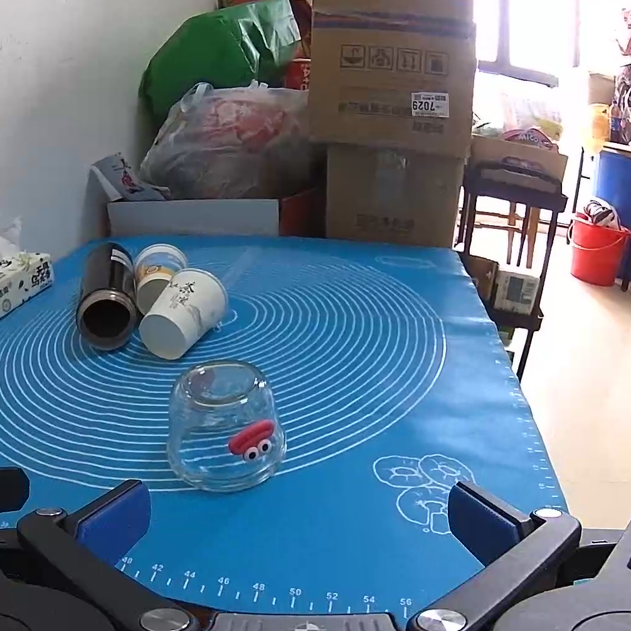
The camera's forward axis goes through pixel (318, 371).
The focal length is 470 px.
Determine the vector, in m, from the camera's origin to the tissue pack, with components along x right, y up, z backward. (-0.398, 0.128, -0.533)
Suppose the camera sits at the origin with axes x right, y up, z backward. Where, in m, is the white paper cup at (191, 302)? (-0.111, 0.068, -0.429)
